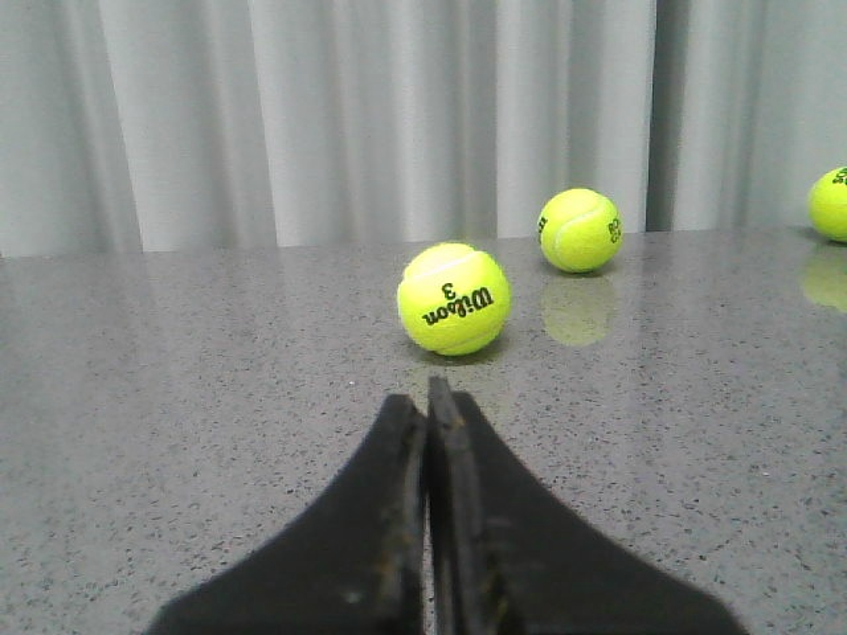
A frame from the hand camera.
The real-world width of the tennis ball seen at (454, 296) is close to 6.6 centimetres.
